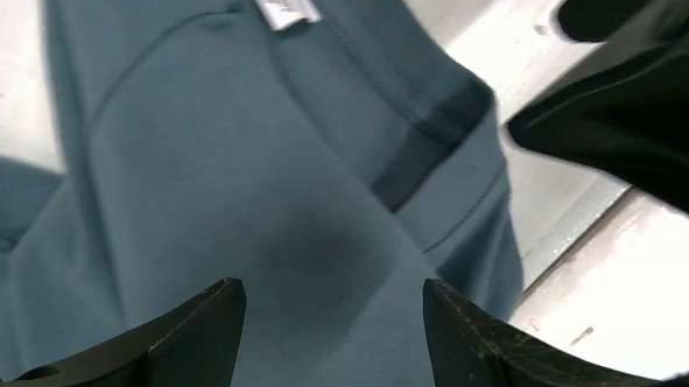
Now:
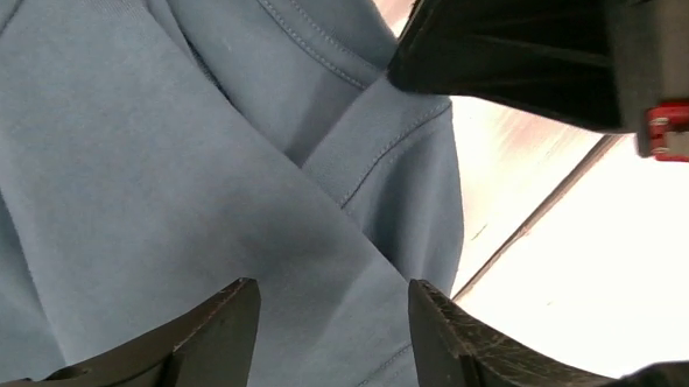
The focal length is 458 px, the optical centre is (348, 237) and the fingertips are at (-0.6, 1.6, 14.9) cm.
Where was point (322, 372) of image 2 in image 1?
out of view
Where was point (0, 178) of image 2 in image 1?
[105, 199]
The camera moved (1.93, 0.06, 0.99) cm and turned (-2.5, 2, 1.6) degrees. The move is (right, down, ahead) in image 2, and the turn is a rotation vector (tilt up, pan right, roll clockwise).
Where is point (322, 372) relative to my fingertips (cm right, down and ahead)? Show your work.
In image 1: out of view, so can't triangulate
Estimated depth ~ 18.4 cm
Right of the camera = (x - centre x) * depth / focal length = (322 - 348) * 18.4 / 458 = -1.0 cm
Down from the camera = (y - centre y) * depth / focal length = (372 - 237) * 18.4 / 458 = 5.4 cm
From the fingertips = (right, down, depth) - fingertips = (-1.0, 5.4, 18.4) - (-0.6, 1.6, 14.9) = (-0.4, 3.8, 3.5) cm
Is that point where the fingertips would close? no
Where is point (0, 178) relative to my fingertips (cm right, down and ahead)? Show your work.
In image 1: (105, 199)
Lens distortion: small
With the camera's turn undone = (105, 199) rotated by (2.5, -2, -1.6) degrees = (82, 185)
Disparity in x = 82 - 0 = 82 px
Pixels from centre = 82 - 348 = -266 px
Depth = (focal length * move right - pixels from centre * move ahead) / disparity = (458 * 1.93 - (-266) * 0.99) / 82 = (883.94 - (-263.34)) / 82 = 1147.28 / 82 = 14.0 cm
Right of the camera ~ -10.8 cm
Down from the camera ~ -1.8 cm
From the fingertips = (right, down, depth) - fingertips = (-10.8, -1.8, 14.0) - (-0.6, 1.6, 14.9) = (-10.2, -3.4, -0.9) cm
Is that point where the fingertips would close? no
